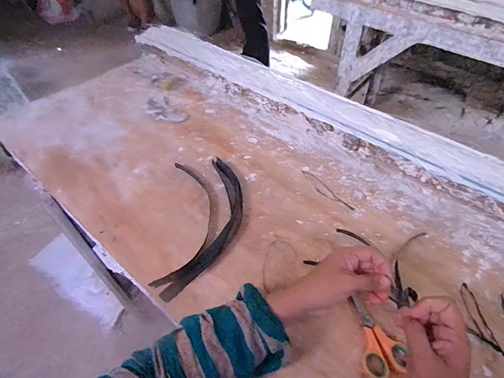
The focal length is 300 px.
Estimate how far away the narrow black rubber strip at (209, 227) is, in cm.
53.1
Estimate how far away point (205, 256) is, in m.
0.517
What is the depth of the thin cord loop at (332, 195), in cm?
58.2
